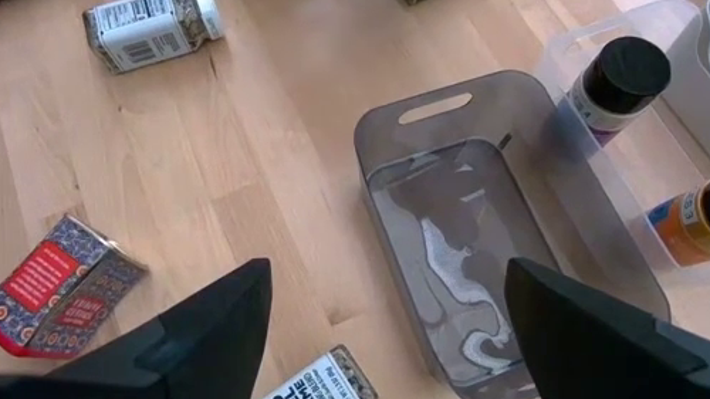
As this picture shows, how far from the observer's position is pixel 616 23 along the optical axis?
34.4cm

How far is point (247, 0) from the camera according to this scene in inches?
17.36

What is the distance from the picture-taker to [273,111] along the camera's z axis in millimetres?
398

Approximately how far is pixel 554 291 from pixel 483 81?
0.843ft

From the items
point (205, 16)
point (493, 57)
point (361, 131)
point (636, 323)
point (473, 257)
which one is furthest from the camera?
point (493, 57)

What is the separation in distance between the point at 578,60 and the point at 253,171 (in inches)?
12.28

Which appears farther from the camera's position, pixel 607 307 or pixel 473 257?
pixel 473 257

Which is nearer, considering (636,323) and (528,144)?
(636,323)

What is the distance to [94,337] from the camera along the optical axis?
1.077 ft

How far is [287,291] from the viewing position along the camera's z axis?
34.3cm

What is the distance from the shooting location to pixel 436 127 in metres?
0.354

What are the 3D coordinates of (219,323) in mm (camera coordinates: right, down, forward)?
(-21, 20, 72)

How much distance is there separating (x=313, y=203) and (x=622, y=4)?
0.361 meters

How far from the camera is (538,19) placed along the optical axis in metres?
0.441

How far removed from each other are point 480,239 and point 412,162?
8.3cm

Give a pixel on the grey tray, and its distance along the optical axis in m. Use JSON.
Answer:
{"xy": [388, 131], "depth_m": 0.335}

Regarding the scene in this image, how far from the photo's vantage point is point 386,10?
0.440m

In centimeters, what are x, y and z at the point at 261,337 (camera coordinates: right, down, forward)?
(-1.9, 2.8, 9.5)
